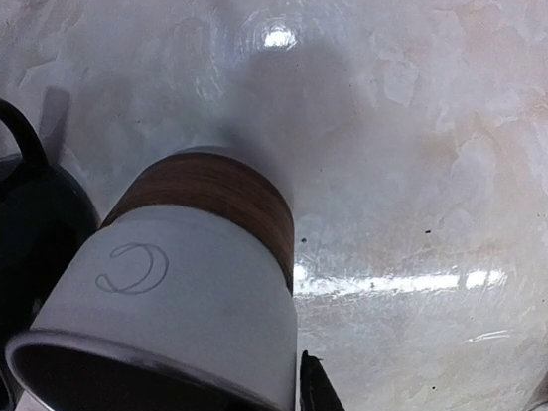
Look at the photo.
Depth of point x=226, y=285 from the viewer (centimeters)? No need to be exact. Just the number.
8

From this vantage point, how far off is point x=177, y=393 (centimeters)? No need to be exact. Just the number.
9

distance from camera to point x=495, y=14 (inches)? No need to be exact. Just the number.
4

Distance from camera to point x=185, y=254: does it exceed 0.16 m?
No

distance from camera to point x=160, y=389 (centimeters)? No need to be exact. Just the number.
9

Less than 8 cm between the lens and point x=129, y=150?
No

